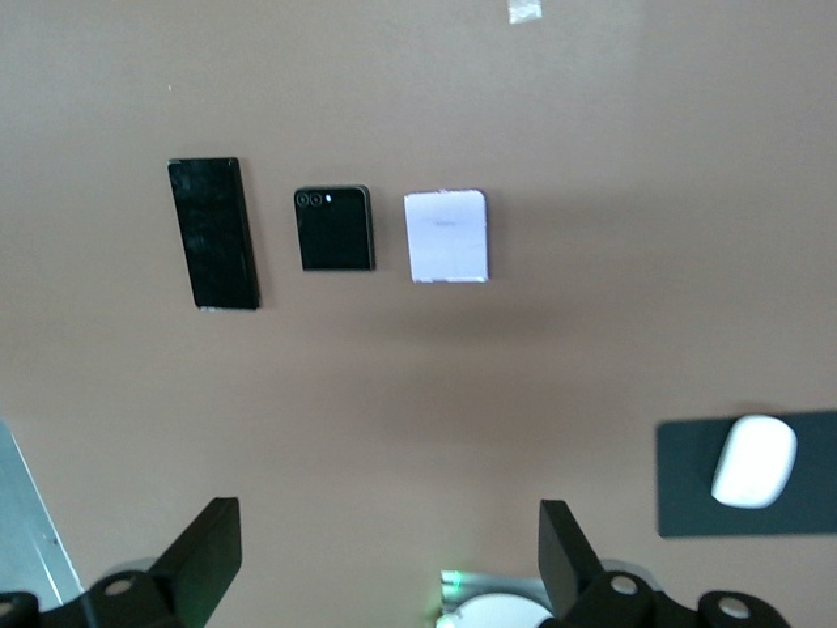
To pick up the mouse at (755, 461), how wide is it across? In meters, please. About 0.068 m.
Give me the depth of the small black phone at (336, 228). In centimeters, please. About 49.4 cm.
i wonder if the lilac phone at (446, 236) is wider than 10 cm Nope.
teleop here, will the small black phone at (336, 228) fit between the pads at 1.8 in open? Nope.
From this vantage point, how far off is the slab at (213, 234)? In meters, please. About 0.515 m.
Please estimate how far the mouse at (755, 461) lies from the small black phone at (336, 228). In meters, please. About 0.486 m.
